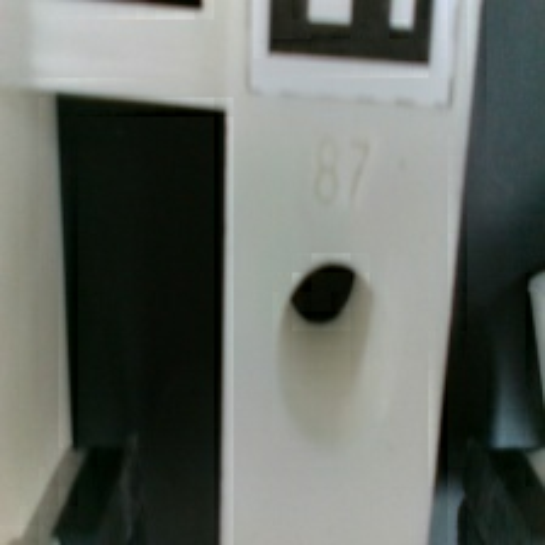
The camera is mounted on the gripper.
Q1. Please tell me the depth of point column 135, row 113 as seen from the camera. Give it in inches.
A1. 3.1 inches

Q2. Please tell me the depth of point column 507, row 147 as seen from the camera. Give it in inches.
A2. 3.1 inches

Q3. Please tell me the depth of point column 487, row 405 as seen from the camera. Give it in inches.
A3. 3.4 inches

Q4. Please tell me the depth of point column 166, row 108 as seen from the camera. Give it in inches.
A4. 3.1 inches

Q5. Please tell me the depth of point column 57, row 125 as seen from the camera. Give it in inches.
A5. 3.1 inches

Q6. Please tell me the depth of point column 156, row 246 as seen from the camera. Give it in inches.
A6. 3.3 inches

